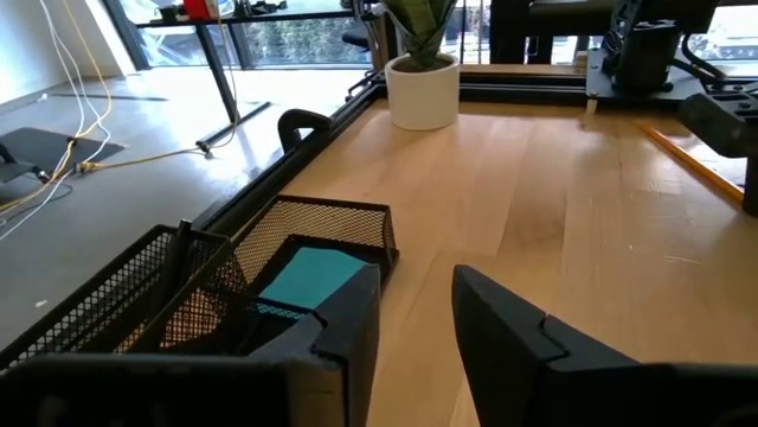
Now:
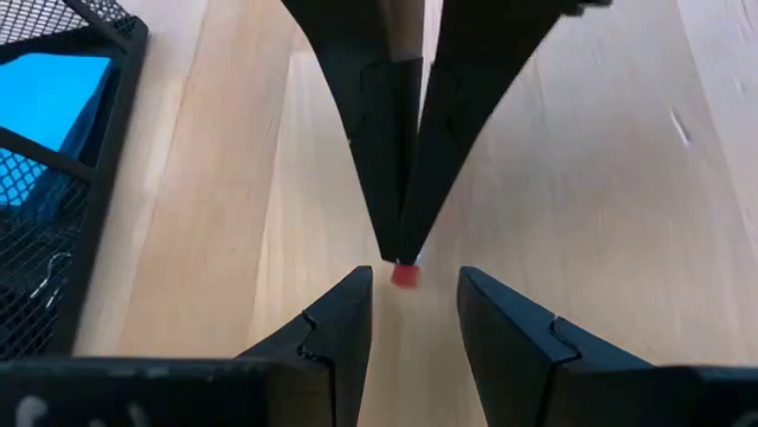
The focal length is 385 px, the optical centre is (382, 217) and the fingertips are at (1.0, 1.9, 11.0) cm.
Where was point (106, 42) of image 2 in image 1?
[383, 257]
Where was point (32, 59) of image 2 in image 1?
[335, 253]
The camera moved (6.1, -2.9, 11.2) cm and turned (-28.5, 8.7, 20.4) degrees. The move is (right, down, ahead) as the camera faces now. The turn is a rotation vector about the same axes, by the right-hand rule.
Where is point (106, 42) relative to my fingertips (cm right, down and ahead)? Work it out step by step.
In image 1: (383, 257)
Lens distortion: small
With the camera's turn undone = (383, 257) rotated by (28.5, -8.7, -20.4) degrees = (301, 69)
Shift in x = 301 − 106 = 195 px
Pixels from centre = 301 − 382 = -81 px
Depth = (focal length × move right − pixels from centre × move ahead) ÷ shift = (385 × 6.1 − (-81) × 11.2) ÷ 195 = (2348.5 − (-907.2)) ÷ 195 = 3255.7 ÷ 195 = 16.7 cm
Right of the camera ≈ -12.2 cm
Down from the camera ≈ -7.7 cm
Offset = (right, down, depth) − fingertips = (-12.2, -7.7, 16.7) − (1.0, 1.9, 11.0) = (-13.2, -9.6, 5.7) cm
Between the fingers? no
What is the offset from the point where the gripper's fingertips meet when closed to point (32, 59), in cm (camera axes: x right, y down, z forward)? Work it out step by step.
In image 1: (335, 253)
Lens distortion: small
With the camera's turn undone = (335, 253) rotated by (28.5, -8.7, -20.4) degrees = (249, 82)
Shift in x = 249 − 32 = 217 px
Pixels from centre = 249 − 382 = -133 px
Depth = (focal length × move right − pixels from centre × move ahead) ÷ shift = (385 × 6.1 − (-133) × 11.2) ÷ 217 = (2348.5 − (-1489.6)) ÷ 217 = 3838.1 ÷ 217 = 17.7 cm
Right of the camera ≈ -16.3 cm
Down from the camera ≈ -7.3 cm
Offset = (right, down, depth) − fingertips = (-16.3, -7.3, 17.7) − (1.0, 1.9, 11.0) = (-17.3, -9.2, 6.7) cm
Between the fingers? no
